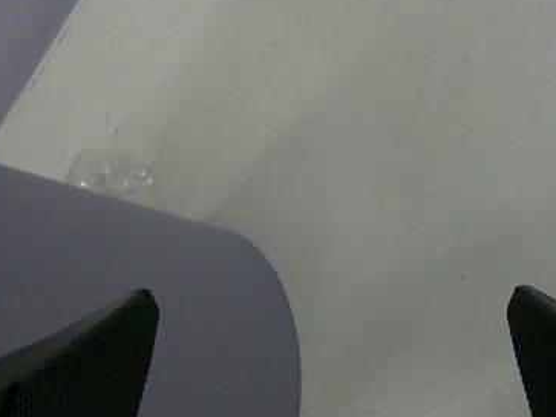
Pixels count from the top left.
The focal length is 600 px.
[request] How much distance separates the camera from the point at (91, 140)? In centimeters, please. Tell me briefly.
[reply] 55.7 centimeters.
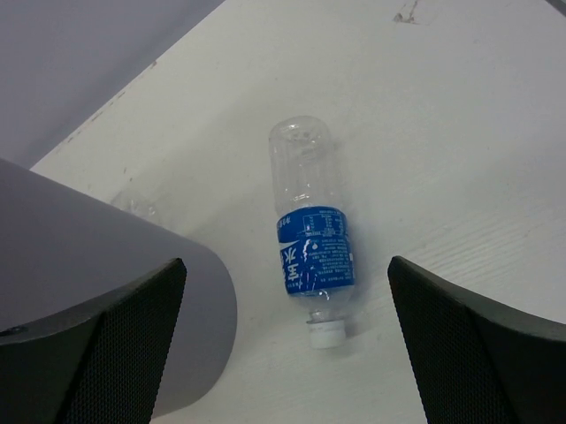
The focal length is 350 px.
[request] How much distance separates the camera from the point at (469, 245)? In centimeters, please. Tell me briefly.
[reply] 28.2 centimeters.
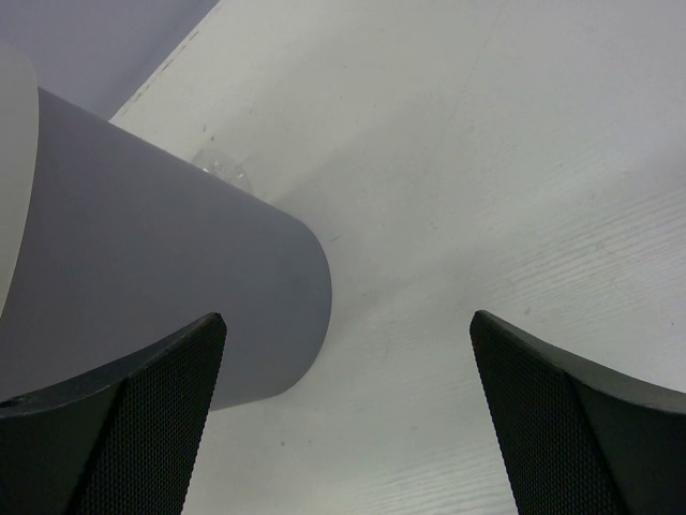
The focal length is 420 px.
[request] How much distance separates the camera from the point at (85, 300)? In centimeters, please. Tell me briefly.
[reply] 19.4 centimeters.
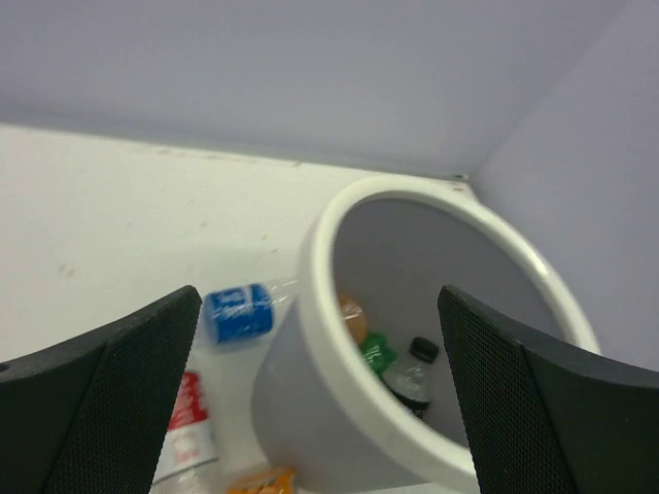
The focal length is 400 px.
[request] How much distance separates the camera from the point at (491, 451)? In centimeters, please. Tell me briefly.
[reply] 10.2 centimeters.
